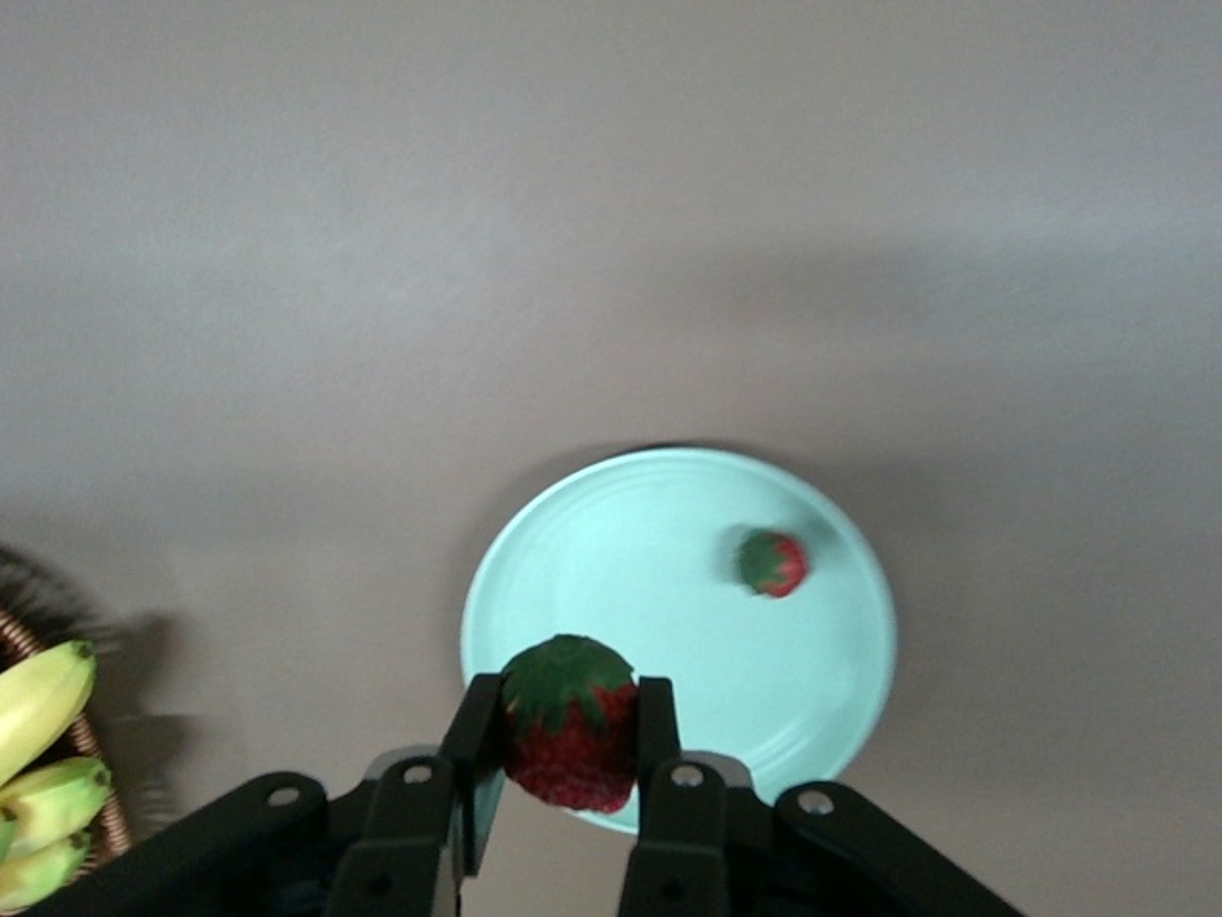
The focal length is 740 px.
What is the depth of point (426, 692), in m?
0.381
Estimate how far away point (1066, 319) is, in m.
0.327
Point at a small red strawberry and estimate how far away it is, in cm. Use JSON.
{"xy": [566, 688], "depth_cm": 14.0}
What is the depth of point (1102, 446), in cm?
34.0
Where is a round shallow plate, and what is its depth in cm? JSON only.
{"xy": [617, 558], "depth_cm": 35.4}
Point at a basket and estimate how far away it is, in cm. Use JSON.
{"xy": [20, 644], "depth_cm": 34.0}
